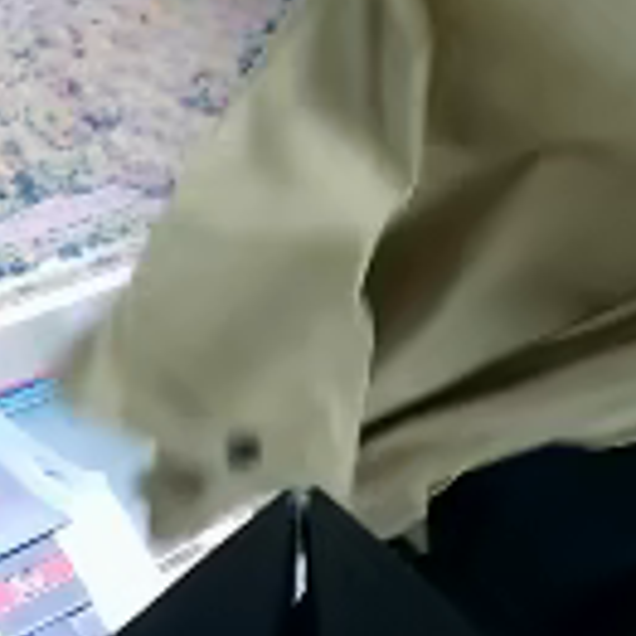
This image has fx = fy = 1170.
The range from the camera to the spot at pixel 55,21 is 0.832m.
From the viewpoint of this photo, the spot at pixel 12,429 is 0.669m away.
The spot at pixel 211,21 has a depth from the camera of 0.928m.
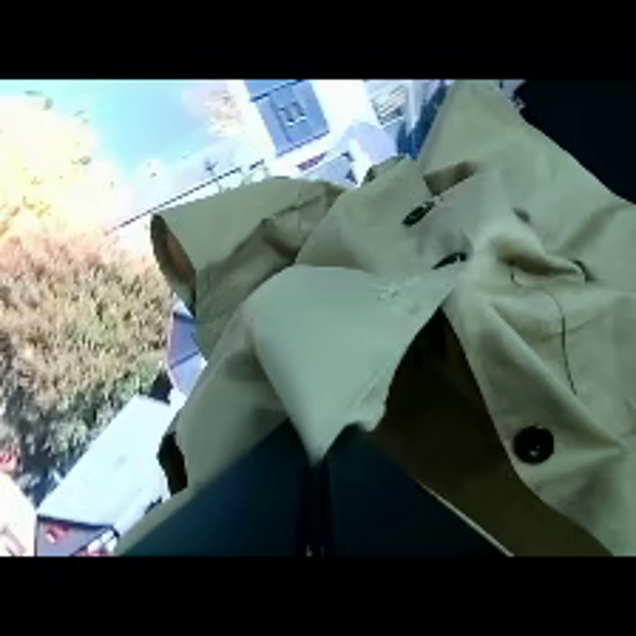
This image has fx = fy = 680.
The range from the camera to the spot at pixel 191,140 is 0.440m.
From the viewpoint of this photo, the spot at pixel 140,268 is 0.433m away.
The spot at pixel 149,168 has a depth from the camera of 0.430m.
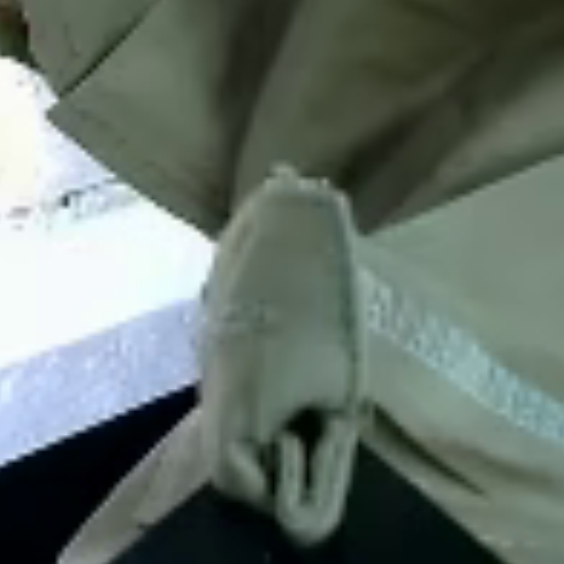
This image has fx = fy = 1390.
The range from the camera to the spot at pixel 158,399 is 0.367m.
From the viewpoint of this photo, the spot at pixel 89,290 is 0.343m away.
The spot at pixel 43,307 has a depth from the camera of 0.339m.
